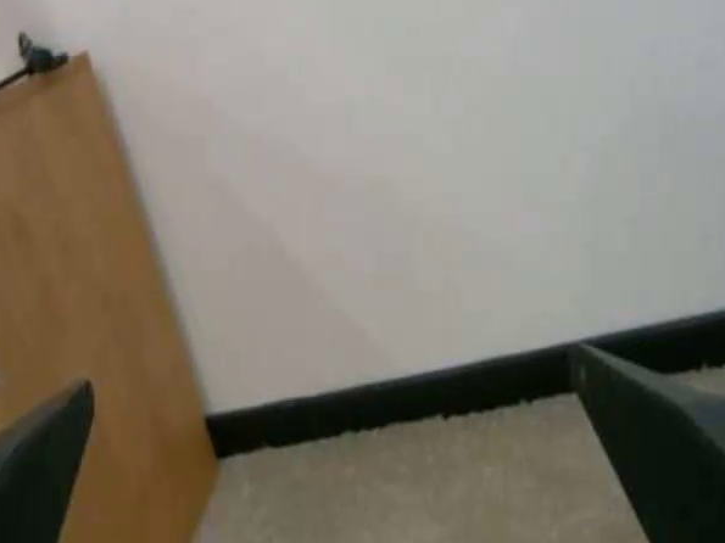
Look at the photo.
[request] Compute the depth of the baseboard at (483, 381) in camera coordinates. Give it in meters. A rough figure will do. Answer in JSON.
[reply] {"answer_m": 0.74}
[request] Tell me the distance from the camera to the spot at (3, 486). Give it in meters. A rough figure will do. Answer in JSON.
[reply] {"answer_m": 0.08}
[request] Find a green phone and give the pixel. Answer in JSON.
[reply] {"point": null}
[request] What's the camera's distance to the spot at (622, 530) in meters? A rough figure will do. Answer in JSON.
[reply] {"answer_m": 0.57}
